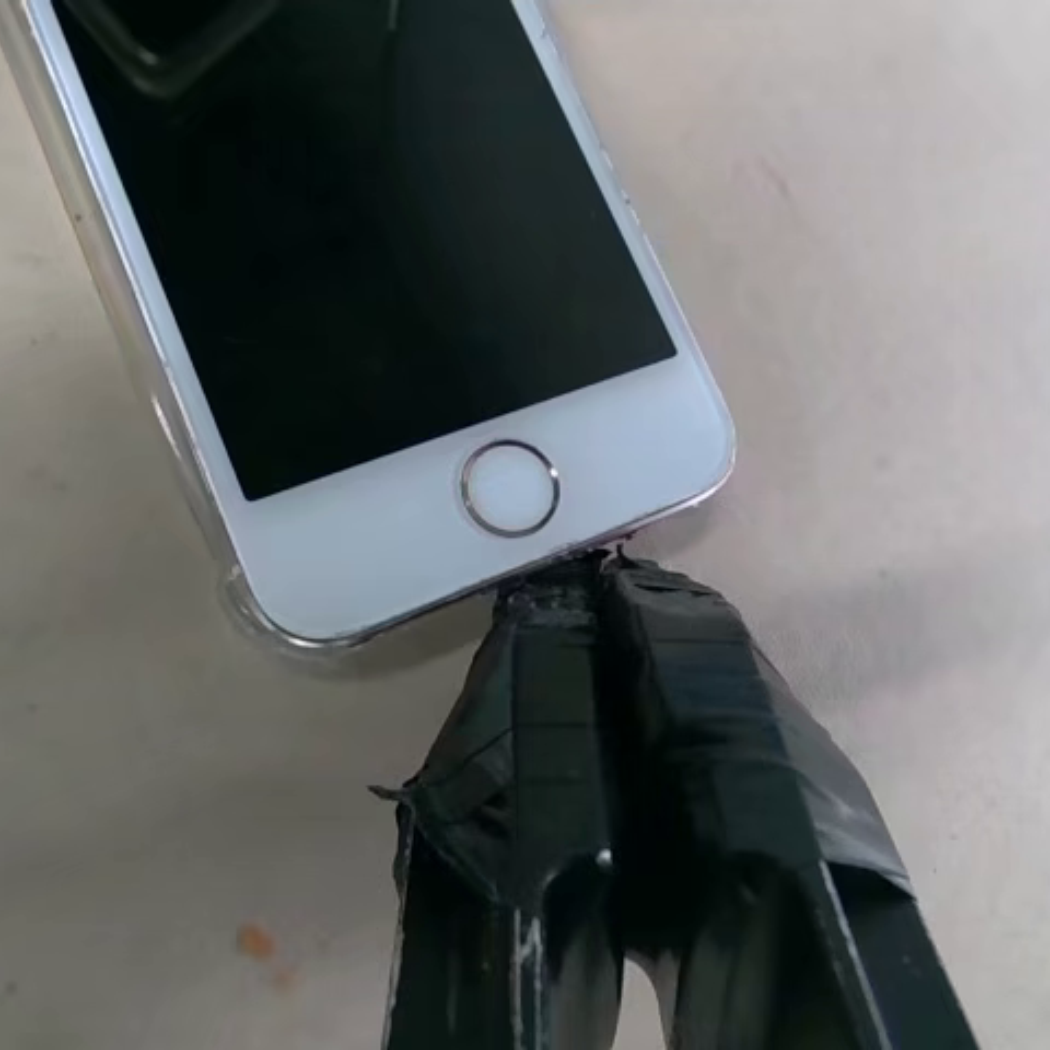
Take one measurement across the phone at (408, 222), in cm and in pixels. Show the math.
Physical size ≈ 6.2 cm
Edges: (124, 347), (595, 141)
Size in pixels = √((595 − 124)² + (347 − 141)²) = 514 px
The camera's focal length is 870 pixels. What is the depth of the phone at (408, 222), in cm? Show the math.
Distance = focal length × physical size / size in pixels = 870 × 6.2 / 514 = 10.5 cm
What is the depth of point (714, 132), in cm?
12.4
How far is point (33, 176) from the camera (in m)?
0.100
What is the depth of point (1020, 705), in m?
0.119
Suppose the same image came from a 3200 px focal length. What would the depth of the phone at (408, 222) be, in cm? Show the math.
Distance = focal length × physical size / size in pixels = 3200 × 6.2 / 514 = 38.6 cm
